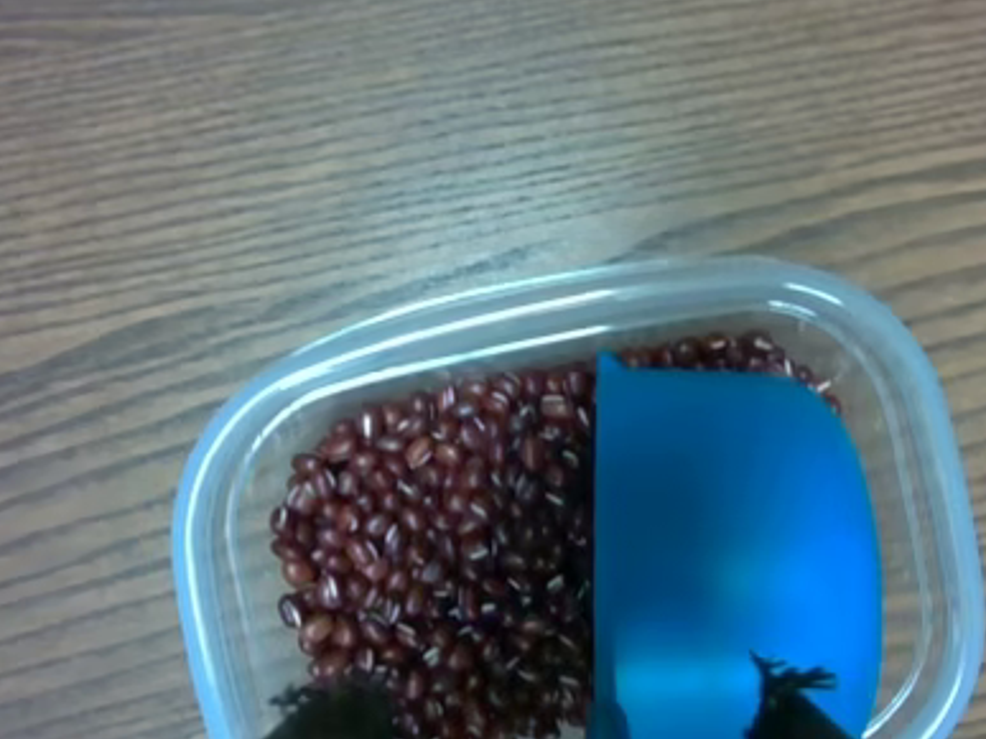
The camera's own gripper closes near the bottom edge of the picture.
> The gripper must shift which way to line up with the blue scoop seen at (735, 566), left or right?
right
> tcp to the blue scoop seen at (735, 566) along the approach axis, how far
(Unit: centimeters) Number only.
3.8
